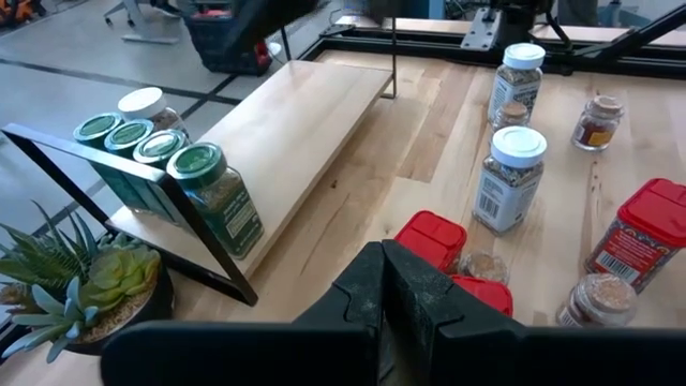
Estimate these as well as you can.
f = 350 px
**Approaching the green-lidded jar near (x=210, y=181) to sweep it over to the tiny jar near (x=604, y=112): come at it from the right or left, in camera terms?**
left

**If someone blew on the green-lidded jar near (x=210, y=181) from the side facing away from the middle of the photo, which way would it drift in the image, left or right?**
right

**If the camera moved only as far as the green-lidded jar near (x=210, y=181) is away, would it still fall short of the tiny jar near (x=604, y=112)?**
yes

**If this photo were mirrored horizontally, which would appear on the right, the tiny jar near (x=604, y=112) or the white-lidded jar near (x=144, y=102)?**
the white-lidded jar

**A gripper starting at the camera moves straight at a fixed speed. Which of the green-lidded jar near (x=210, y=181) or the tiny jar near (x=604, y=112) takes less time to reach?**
the green-lidded jar

